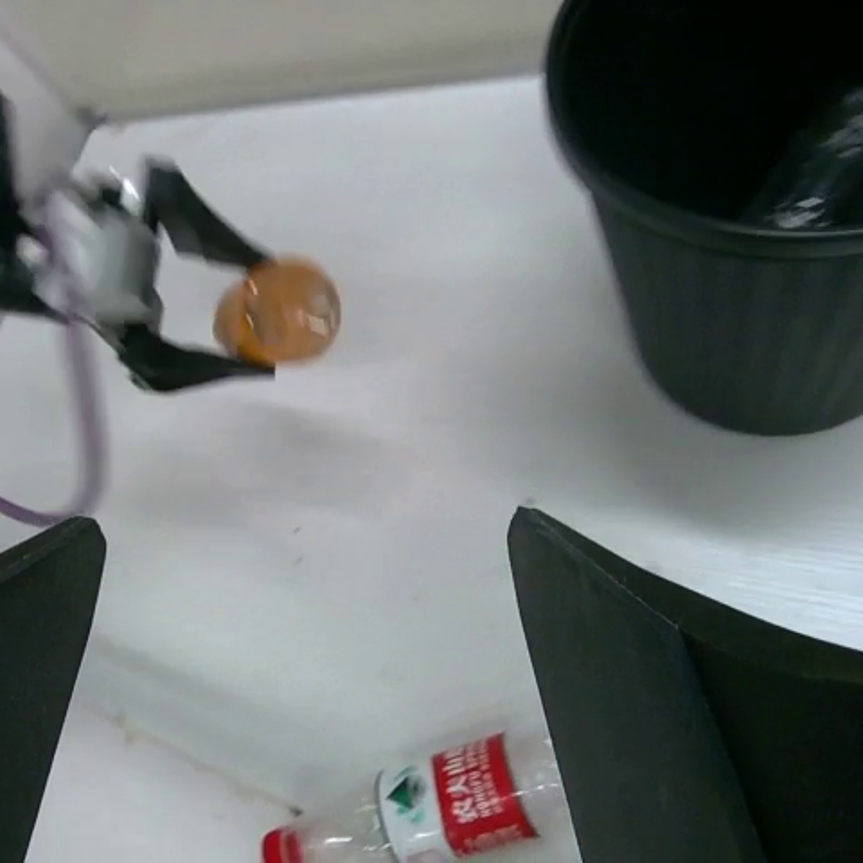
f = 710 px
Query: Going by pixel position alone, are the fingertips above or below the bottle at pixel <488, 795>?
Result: Above
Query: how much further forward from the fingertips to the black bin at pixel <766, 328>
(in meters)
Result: 0.177 meters
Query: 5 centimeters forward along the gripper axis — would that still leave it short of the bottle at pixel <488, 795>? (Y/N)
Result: N
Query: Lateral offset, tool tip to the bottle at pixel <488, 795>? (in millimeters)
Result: Right 101 millimeters
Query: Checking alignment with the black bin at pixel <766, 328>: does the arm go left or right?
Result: Right
